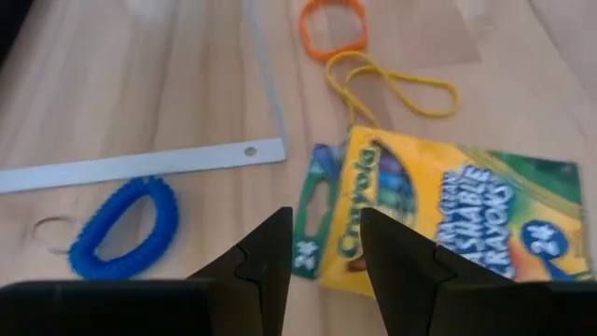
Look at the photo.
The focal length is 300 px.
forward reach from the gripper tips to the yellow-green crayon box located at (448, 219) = 1.6 cm
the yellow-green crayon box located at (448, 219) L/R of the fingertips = right
